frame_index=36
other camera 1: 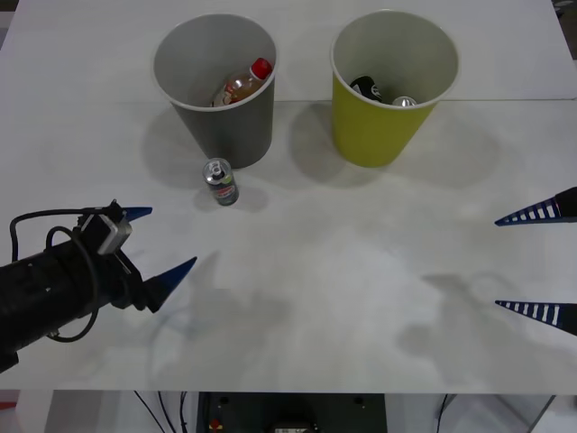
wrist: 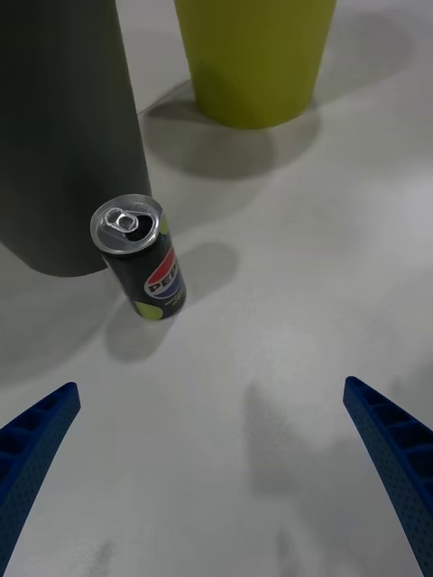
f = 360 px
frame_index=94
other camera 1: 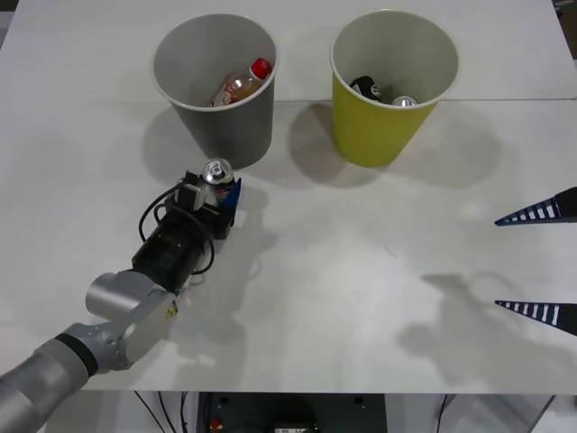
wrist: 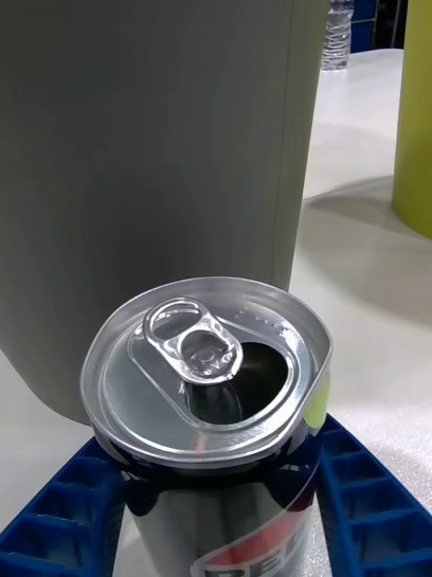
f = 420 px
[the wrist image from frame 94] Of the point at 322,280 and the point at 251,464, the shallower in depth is the point at 251,464.
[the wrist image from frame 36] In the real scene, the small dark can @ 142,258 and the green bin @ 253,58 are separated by 0.266 m, point to point.
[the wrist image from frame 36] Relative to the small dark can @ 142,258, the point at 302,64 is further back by 0.142 m.
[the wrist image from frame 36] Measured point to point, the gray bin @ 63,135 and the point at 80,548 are 0.274 m apart.
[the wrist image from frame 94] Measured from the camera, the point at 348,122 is 0.543 m away.
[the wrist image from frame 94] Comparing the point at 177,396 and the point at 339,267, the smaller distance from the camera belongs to the point at 177,396.
